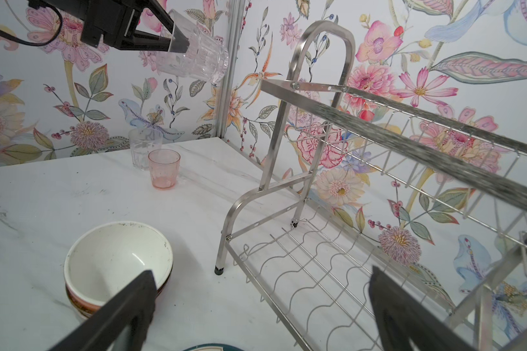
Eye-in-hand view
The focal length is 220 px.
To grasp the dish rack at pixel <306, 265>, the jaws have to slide right.
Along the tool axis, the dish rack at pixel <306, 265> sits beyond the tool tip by 10 inches.
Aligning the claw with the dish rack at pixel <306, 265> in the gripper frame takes 4 inches right and 12 inches down.
